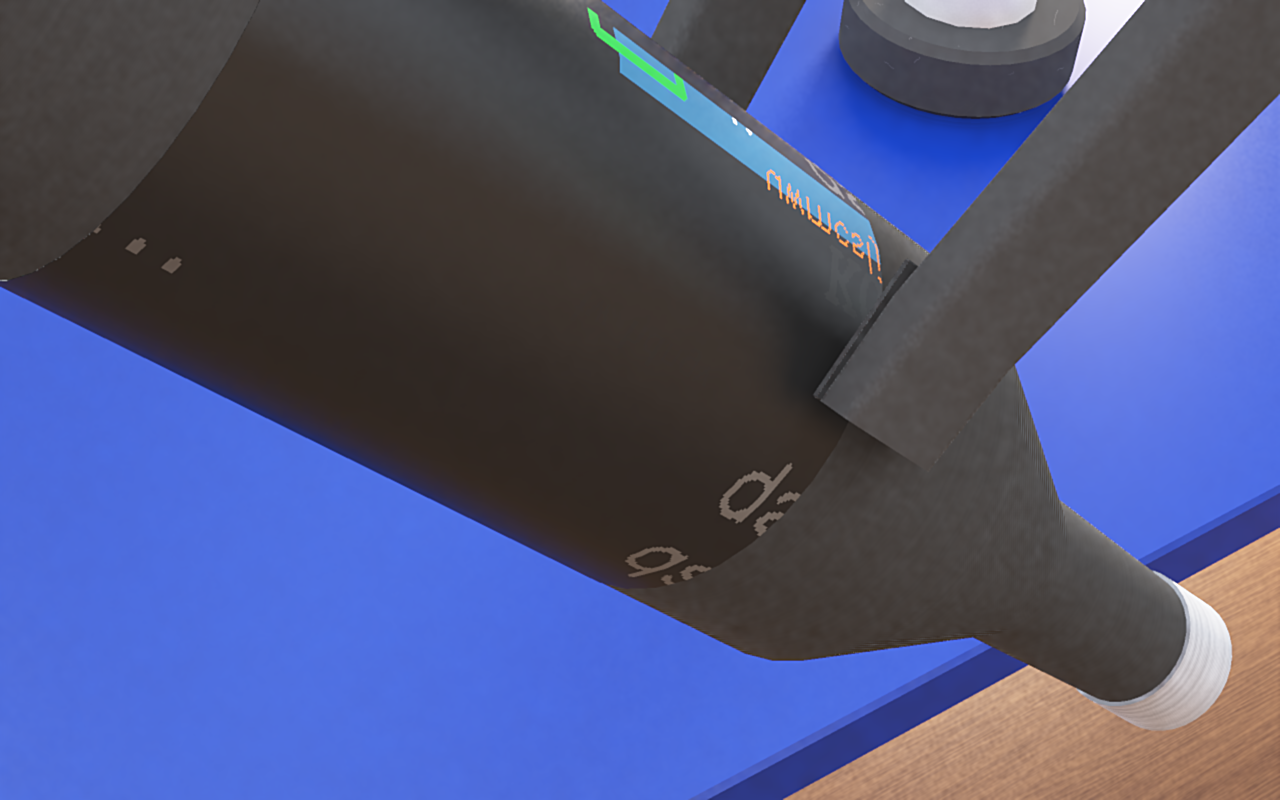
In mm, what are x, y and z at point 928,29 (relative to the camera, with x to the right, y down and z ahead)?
(126, -162, 819)

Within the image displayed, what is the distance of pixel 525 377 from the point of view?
9.72 inches

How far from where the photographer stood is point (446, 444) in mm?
255

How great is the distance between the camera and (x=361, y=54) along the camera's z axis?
0.718 ft

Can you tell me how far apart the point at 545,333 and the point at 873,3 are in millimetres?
622

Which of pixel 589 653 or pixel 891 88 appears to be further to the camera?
pixel 891 88

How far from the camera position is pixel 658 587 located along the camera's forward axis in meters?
0.291

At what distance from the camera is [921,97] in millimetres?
825

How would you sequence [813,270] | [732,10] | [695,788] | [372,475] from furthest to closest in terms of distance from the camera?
1. [372,475]
2. [695,788]
3. [732,10]
4. [813,270]

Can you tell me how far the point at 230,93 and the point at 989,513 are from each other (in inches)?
5.72

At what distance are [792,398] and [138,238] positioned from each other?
9.7cm

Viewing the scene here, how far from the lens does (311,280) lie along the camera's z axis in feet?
0.746

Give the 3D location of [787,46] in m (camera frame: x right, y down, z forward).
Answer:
(0.068, -0.163, 0.867)

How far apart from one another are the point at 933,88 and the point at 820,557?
56.6 cm

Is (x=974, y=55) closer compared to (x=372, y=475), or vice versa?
(x=372, y=475)

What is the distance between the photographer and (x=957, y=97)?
2.691 feet

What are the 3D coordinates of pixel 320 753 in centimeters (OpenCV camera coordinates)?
(-9.8, 10.8, 57.4)

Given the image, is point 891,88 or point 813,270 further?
point 891,88

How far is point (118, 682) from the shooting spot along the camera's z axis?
58.9cm

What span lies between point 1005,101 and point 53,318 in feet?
1.349

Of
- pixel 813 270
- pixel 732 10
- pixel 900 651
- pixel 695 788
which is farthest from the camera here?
pixel 900 651

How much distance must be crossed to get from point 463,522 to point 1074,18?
1.241 ft

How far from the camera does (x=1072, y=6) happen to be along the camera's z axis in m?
0.838
